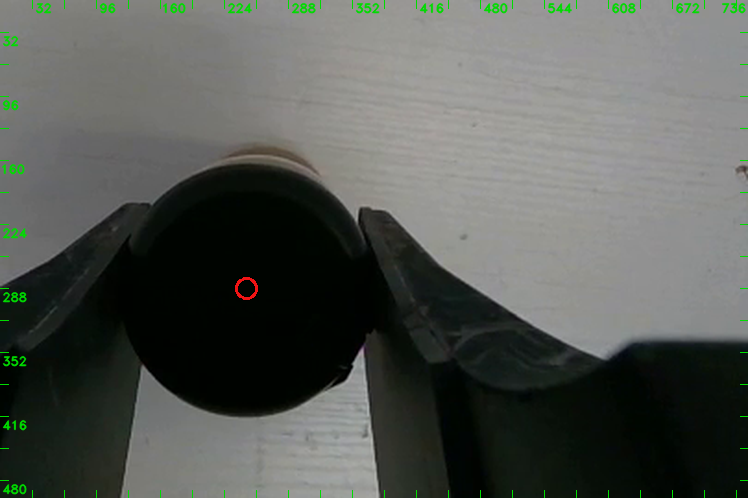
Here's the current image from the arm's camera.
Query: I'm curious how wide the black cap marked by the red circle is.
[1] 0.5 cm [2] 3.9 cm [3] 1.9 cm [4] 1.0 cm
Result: 2
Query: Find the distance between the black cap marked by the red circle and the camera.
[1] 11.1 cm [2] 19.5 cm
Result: 1
